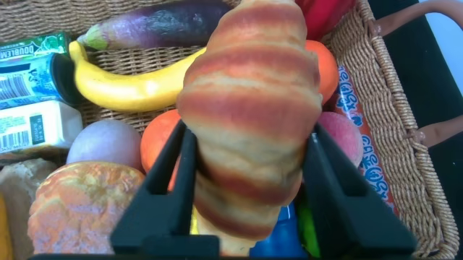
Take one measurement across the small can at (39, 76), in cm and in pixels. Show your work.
Actual span ≈ 3.9 cm
Edges: (39, 57), (41, 101)
Span in the image = √((41 - 39)² + (101 - 57)²) = 44 px
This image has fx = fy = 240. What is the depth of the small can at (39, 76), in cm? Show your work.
Distance from the camera = focal length × actual span / span in the image = 240 × 3.9 / 44 = 21.3 cm
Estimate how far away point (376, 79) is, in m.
0.229
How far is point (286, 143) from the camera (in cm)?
9.8
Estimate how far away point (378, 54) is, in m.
0.223
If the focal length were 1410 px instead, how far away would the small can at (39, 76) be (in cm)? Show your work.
Distance from the camera = focal length × actual span / span in the image = 1410 × 3.9 / 44 = 125.0 cm
